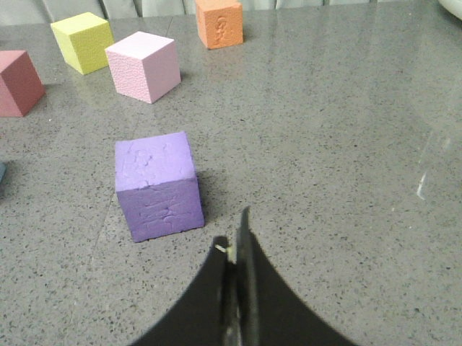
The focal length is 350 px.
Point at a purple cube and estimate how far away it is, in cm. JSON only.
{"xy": [156, 179], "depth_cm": 25.9}
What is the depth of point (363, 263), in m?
0.264
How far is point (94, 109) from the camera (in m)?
0.448
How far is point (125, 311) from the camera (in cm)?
24.7
